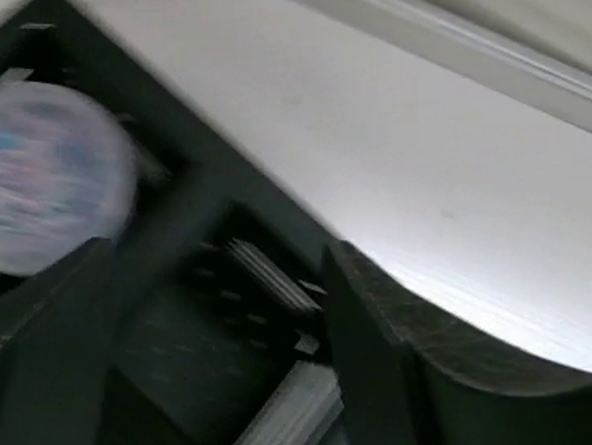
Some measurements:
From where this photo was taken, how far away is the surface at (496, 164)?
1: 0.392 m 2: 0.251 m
1: 0.392 m

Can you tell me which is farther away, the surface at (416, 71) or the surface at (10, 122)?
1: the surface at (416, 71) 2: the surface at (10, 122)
1: the surface at (416, 71)

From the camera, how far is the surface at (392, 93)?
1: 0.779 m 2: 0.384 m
2: 0.384 m

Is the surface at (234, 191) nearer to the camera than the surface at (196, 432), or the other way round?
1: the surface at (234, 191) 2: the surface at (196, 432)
1: the surface at (234, 191)

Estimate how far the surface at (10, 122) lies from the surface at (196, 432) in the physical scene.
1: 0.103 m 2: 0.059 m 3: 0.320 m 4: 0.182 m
4: 0.182 m

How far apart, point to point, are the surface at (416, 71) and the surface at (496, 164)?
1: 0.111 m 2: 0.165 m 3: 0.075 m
3: 0.075 m

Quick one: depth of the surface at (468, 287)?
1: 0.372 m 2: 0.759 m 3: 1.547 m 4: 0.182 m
1: 0.372 m

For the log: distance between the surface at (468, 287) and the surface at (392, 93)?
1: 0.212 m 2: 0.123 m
2: 0.123 m

